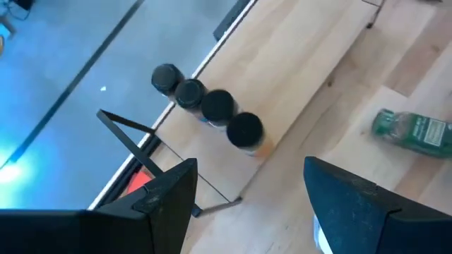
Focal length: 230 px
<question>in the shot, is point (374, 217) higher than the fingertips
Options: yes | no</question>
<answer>no</answer>
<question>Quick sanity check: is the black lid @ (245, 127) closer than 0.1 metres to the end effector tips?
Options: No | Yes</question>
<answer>No</answer>
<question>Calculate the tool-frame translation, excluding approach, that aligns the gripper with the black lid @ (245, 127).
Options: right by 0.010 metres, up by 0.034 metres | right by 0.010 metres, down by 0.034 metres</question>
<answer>right by 0.010 metres, down by 0.034 metres</answer>
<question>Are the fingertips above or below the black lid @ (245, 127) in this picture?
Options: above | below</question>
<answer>below</answer>
